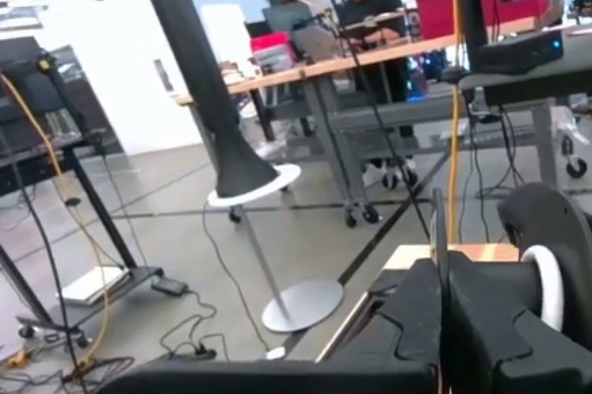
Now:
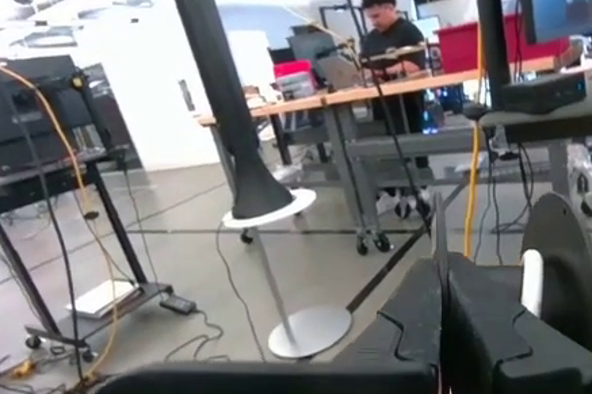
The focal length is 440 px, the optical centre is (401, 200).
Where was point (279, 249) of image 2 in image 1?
[267, 226]
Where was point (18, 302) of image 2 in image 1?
[6, 293]
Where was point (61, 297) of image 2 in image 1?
[49, 286]
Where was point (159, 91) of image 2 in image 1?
[133, 72]
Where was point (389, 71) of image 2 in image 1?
[368, 39]
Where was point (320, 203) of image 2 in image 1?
[307, 178]
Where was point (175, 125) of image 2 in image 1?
[154, 106]
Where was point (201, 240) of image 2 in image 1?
[187, 221]
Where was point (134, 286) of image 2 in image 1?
[124, 271]
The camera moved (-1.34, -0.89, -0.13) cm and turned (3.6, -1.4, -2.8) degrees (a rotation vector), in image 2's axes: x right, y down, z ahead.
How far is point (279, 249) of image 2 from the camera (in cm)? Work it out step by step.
Match in image 1: (267, 226)
Lens distortion: small
Without the rotation = (267, 226) rotated by (-3.6, 1.4, 2.8) degrees = (276, 247)
Disparity in x = 276 - 279 = -3 px, too small to triangulate
Estimated depth ≈ 304.5 cm
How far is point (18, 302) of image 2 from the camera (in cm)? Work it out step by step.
Match in image 1: (6, 293)
Lens distortion: too large to triangulate
Estimated depth ≈ 294.8 cm
